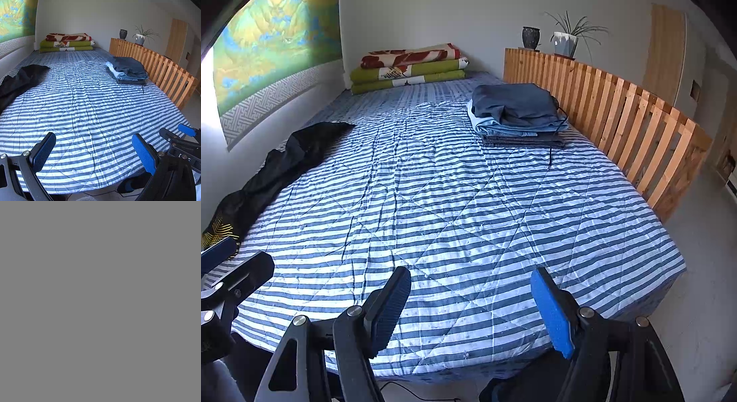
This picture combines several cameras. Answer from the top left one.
Query: Looking at this photo, what's the depth of the surface at [80, 61]? I need it in inches. Reply in plain English.
Result: Around 33.8 inches.
Query: Between the surface at [16, 85] and the surface at [71, 71], which is at greater depth? Reply in plain English.
Result: I think the surface at [71, 71].
Query: Compared with the surface at [79, 84], is the surface at [159, 120] farther from the camera? Write 1 for yes and 0 for no.
Result: 0
Query: Give me the range from the camera to the surface at [162, 153]. I need it in inches. Reply in plain English.
Result: It's roughly 2.6 inches from the lens.
Query: Depth to the surface at [124, 122], please. I need it in inches. Reply in plain English.
Result: The surface at [124, 122] sits about 14.8 inches away.
Query: What's the distance between the surface at [159, 120] and the surface at [16, 85]? I need it in inches. Reply in plain English.
Result: I'd say 31.3 inches.
Query: In the actual world, the surface at [71, 71] is how far from the surface at [80, 61]? I need it in inches. Reply in plain English.
Result: Approximately 10.2 inches.
